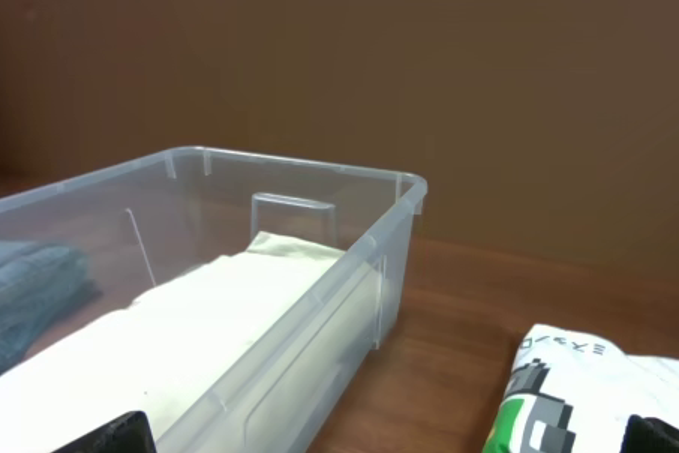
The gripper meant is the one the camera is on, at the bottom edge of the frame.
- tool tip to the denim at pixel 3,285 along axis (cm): 24.0
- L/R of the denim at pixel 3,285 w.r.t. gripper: left
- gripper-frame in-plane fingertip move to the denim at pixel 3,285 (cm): left by 29.3; down by 9.3
